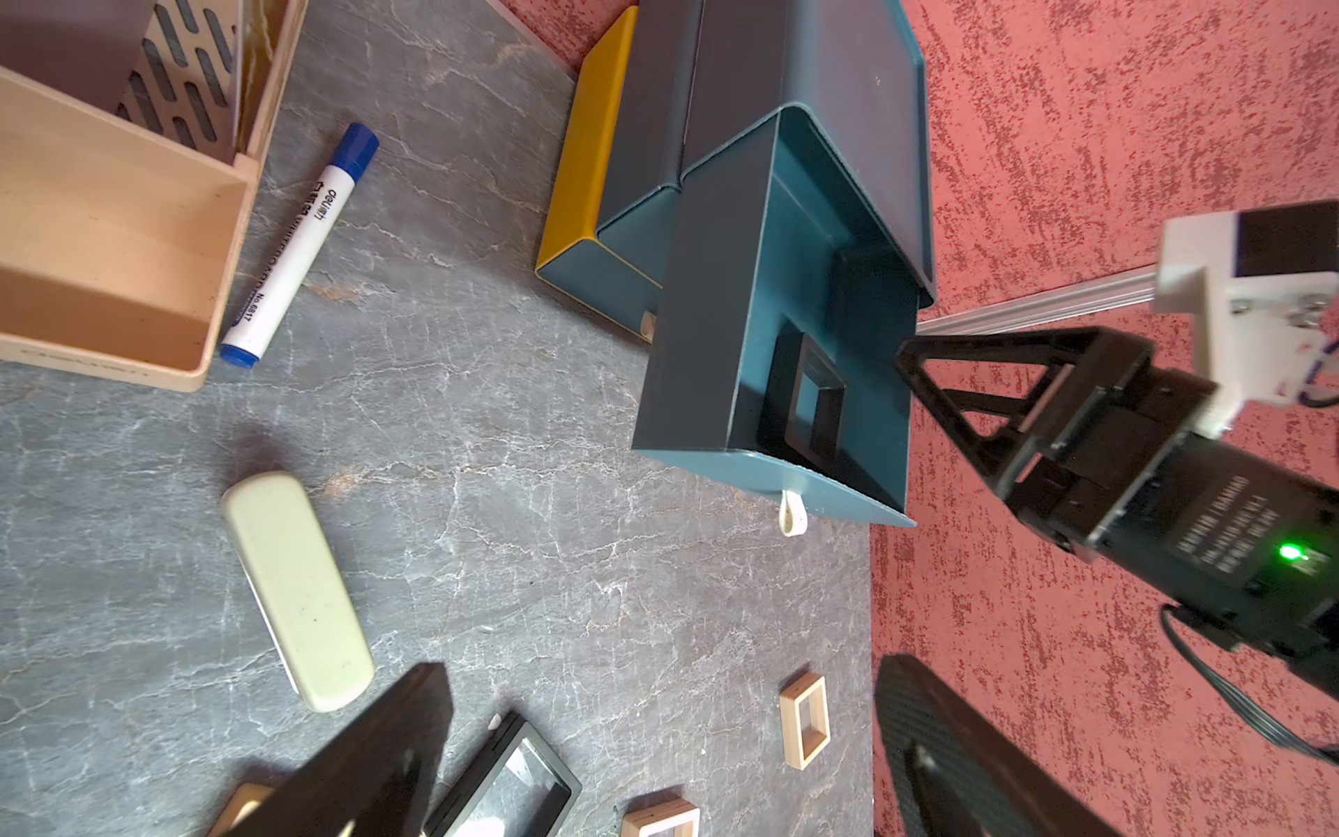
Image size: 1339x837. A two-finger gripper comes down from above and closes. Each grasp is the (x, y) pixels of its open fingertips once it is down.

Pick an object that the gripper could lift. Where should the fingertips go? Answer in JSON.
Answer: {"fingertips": [[227, 616], [351, 556]]}

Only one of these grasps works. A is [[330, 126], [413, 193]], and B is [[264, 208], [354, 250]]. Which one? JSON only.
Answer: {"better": "B", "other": "off_balance"}

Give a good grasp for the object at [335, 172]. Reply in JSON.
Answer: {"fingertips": [[264, 218], [341, 262]]}

